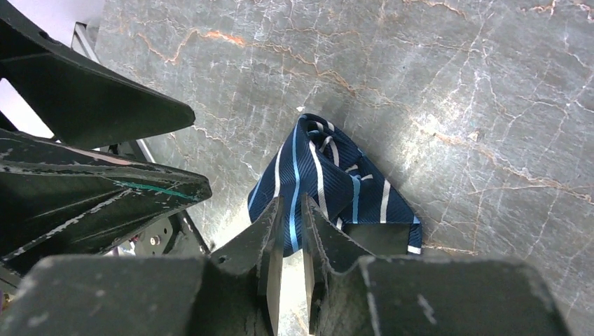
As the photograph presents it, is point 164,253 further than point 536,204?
Yes

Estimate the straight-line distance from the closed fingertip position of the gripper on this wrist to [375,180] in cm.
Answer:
4.9

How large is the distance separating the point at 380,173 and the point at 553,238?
0.257 feet

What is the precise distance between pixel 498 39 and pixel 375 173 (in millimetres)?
82

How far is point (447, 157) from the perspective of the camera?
0.490 ft

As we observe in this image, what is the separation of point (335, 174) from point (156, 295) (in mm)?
122

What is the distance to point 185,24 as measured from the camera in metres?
0.288

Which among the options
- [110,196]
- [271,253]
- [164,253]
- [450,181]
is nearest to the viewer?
[271,253]

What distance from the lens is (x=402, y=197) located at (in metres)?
0.163

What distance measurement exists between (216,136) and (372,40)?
0.499 ft

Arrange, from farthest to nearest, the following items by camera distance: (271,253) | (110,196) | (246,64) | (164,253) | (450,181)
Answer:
(164,253)
(246,64)
(450,181)
(110,196)
(271,253)

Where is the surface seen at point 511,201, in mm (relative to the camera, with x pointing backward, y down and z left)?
(-134, 15, -96)

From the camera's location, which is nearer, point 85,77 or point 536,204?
point 536,204

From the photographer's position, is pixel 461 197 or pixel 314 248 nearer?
pixel 314 248

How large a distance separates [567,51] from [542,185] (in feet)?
0.178

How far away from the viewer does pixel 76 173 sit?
0.365 ft

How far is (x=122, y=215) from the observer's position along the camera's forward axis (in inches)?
5.34

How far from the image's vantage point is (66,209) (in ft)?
0.401

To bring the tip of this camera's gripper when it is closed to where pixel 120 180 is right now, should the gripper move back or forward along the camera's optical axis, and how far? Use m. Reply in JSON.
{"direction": "back", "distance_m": 0.026}

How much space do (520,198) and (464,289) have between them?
0.420ft

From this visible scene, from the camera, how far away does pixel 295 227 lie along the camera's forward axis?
0.523 feet

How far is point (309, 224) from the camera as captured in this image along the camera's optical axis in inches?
4.20

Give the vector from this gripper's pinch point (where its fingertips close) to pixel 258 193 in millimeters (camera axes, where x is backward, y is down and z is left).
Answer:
(-34, -2, 21)

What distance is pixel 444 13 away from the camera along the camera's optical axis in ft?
0.482

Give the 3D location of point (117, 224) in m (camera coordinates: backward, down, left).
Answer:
(-0.137, 0.025, 0.081)

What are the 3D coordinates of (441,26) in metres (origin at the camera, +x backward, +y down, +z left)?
(-0.148, -0.071, -0.072)

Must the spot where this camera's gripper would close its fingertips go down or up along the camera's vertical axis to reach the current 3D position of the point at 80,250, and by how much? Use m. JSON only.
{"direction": "down", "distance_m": 0.020}
